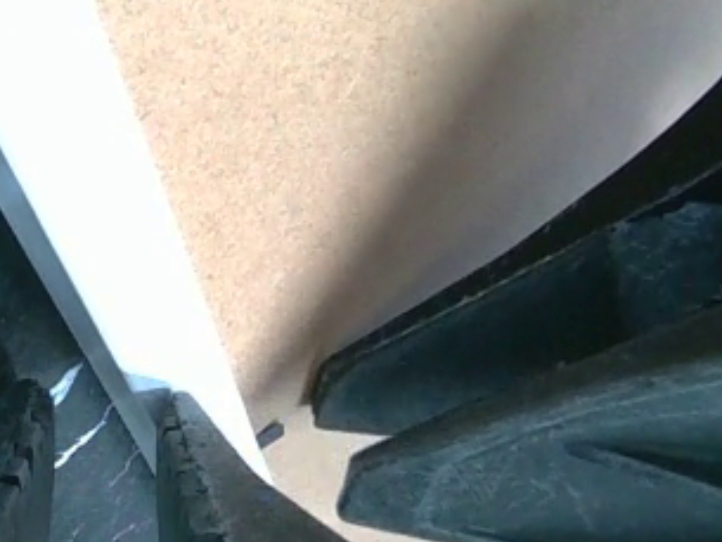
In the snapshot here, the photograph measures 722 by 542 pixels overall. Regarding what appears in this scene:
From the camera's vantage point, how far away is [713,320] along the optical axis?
15.7 centimetres

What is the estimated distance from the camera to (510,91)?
0.595 feet

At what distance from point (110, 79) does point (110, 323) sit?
0.035 meters

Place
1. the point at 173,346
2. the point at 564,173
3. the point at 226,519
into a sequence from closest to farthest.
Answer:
the point at 226,519, the point at 173,346, the point at 564,173

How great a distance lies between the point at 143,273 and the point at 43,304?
2.1 centimetres

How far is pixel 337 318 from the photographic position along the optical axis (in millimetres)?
181

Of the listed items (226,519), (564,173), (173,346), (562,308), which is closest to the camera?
(226,519)

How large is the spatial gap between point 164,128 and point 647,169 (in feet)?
0.302

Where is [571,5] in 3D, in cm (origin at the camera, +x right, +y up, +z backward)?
(3.3, 4.3, -18.0)

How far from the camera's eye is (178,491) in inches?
4.02

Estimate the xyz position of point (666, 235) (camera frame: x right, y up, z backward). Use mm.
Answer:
(47, 6, -178)

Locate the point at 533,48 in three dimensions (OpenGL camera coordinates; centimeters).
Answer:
(2.7, 3.6, -17.9)

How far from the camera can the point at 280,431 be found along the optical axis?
0.185 meters

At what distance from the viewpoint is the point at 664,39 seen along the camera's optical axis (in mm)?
216

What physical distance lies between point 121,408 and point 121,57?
0.059 m

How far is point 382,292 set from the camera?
0.618 ft

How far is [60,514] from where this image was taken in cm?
16.9

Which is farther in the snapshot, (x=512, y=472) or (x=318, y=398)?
(x=318, y=398)

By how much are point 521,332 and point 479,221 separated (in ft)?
0.090

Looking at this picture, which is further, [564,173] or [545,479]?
[564,173]

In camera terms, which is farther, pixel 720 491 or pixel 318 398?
pixel 318 398

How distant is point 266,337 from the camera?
166mm

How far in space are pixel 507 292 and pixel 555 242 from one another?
0.43 inches
